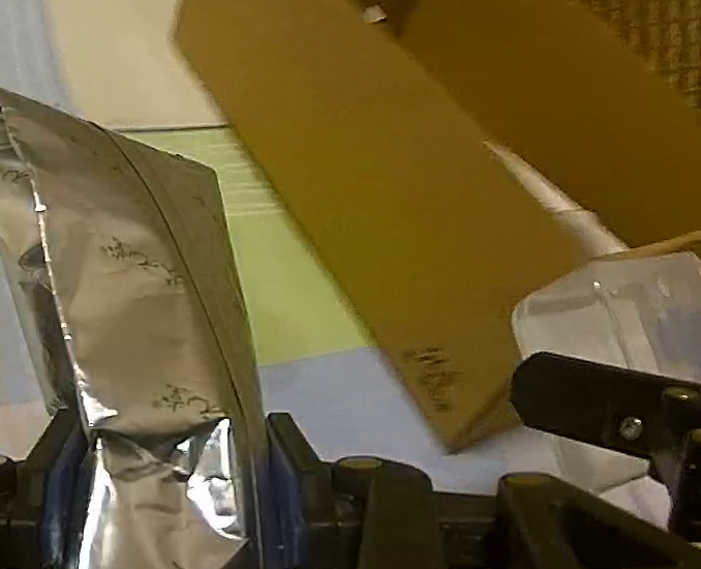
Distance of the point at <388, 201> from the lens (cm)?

That's 36.0 centimeters.

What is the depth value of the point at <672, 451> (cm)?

15.0 centimeters or so.

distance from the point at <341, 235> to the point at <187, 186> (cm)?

Best guess: 24.1 centimeters.

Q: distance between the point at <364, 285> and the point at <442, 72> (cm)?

Approximately 28.0 centimeters.

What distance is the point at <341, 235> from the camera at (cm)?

Approximately 39.6 centimeters.

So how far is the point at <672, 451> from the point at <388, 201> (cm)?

~22.8 centimeters

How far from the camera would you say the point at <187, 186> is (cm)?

Looks like 15.6 centimeters.

